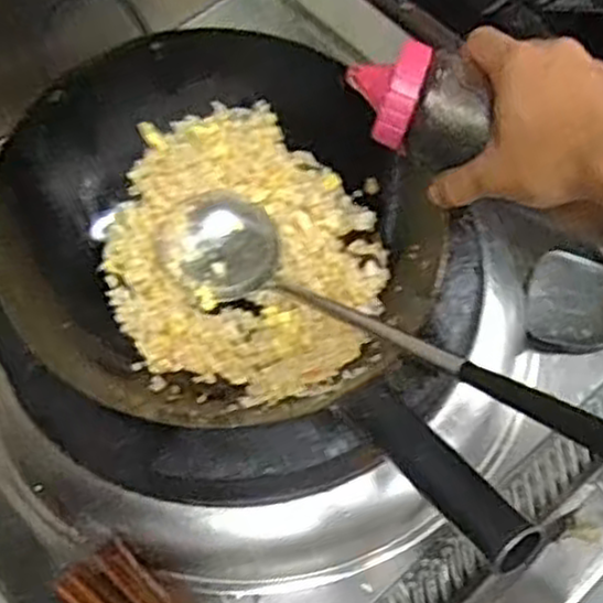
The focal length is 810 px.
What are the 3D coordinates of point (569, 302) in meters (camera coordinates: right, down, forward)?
(0.241, 0.000, 0.718)

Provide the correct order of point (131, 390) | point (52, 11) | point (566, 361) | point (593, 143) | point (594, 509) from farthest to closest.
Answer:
point (52, 11), point (566, 361), point (131, 390), point (594, 509), point (593, 143)

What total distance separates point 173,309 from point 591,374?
358 mm

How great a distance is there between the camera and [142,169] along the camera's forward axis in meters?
0.729

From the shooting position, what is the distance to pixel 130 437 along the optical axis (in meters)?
0.596

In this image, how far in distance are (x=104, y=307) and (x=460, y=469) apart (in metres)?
0.324

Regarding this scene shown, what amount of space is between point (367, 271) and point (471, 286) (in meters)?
0.088

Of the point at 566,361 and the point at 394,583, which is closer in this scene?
the point at 394,583

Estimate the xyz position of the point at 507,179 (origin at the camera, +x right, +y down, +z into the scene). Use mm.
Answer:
(110, -64, 434)

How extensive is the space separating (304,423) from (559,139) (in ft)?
0.888

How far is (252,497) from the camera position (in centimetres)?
58.9

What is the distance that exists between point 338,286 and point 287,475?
0.169 metres

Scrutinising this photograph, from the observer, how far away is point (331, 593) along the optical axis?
0.626m

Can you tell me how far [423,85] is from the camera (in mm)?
476

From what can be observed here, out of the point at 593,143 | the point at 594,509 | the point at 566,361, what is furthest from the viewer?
the point at 566,361

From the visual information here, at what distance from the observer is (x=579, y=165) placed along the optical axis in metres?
0.405

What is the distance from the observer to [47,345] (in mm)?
603

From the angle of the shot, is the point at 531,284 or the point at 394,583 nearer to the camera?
the point at 394,583

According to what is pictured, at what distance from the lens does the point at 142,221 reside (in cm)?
71.4

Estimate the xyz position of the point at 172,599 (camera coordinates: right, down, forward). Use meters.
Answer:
(-0.095, 0.220, 0.593)

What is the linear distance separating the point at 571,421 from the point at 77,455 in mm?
366

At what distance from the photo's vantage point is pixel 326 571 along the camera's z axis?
0.638 m

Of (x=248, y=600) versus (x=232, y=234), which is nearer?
(x=248, y=600)
